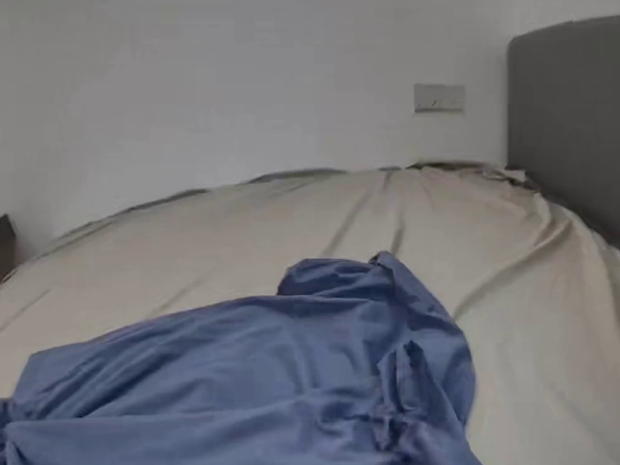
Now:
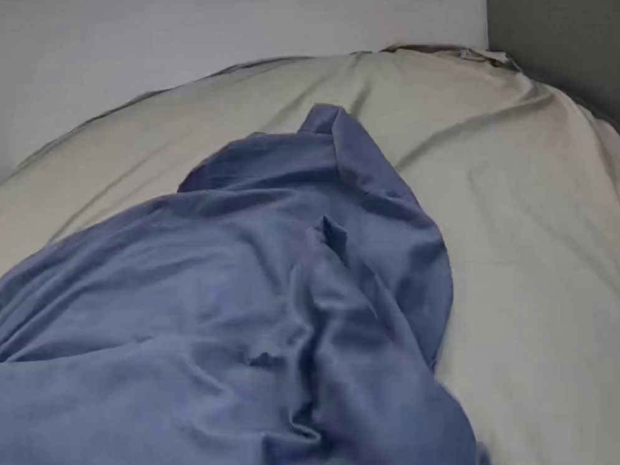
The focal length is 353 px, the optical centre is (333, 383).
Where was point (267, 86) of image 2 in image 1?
[308, 209]
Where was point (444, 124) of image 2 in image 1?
[475, 277]
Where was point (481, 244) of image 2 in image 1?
[506, 421]
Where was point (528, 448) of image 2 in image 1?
out of view
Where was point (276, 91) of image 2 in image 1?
[318, 218]
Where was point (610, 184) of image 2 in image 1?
[618, 335]
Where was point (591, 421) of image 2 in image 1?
out of view
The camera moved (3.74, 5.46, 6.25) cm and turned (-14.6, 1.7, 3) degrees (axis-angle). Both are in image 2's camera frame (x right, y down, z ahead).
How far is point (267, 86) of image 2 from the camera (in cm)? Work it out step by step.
In image 1: (308, 209)
Lens distortion: too large to triangulate
Estimated depth ~ 59.4 cm
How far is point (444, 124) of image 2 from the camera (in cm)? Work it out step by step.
In image 1: (475, 277)
Lens distortion: too large to triangulate
Estimated depth ~ 36.3 cm
